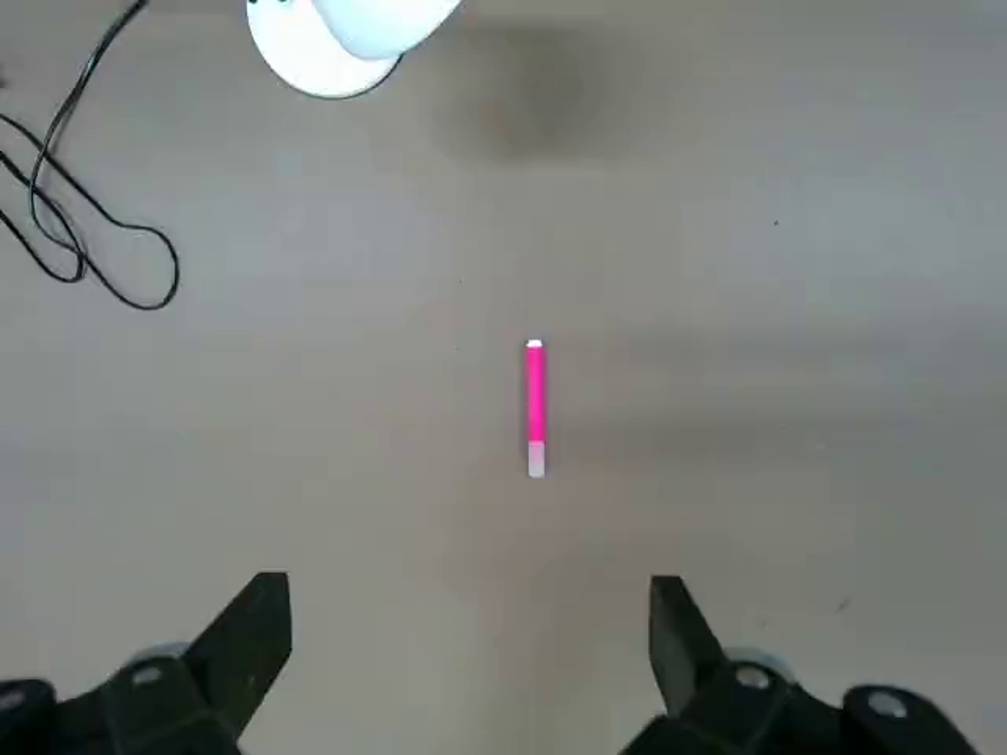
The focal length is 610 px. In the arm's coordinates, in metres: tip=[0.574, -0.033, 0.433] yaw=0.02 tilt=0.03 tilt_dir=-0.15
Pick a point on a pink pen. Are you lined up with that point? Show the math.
Pink pen: pixel (537, 406)
Spot straight below the gripper: (492, 379)
Error right in the picture ≈ 0.043 m
Error up in the picture ≈ -0.026 m
Picture right, in the arm's axes = (cos(yaw), sin(yaw)) = (cos(0.02), sin(0.02)) = (1.000, 0.020)
Picture up, in the arm's axes = (-sin(yaw), cos(yaw)) = (-0.020, 1.000)
Move = error right · picture right + error up · picture up = 0.043 · (1.000, 0.020) + (-0.026) · (-0.020, 1.000) = (0.044, -0.025) m
Target = tip + move = (0.574, -0.033) + (0.044, -0.025) = (0.618, -0.058) m
Length of the move = √(0.044² + (-0.025)²) = 0.051 m
Lined up (within 0.02 m)? 0.051 ≥ 0.02, so no
